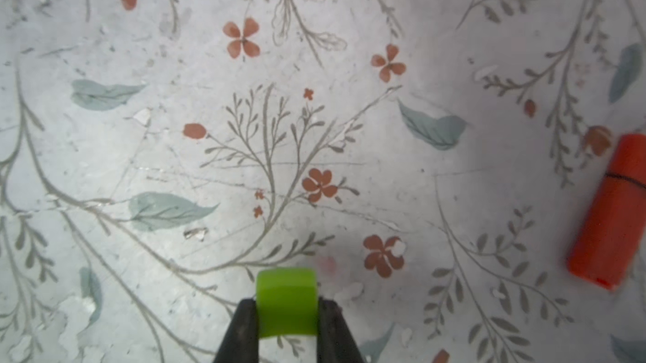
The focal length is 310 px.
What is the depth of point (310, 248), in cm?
11.9
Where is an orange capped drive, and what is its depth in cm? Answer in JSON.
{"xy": [623, 210], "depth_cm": 11.5}
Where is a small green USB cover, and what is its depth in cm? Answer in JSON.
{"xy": [285, 301], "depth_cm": 8.9}
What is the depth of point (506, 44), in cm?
11.7
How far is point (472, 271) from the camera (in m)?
0.12
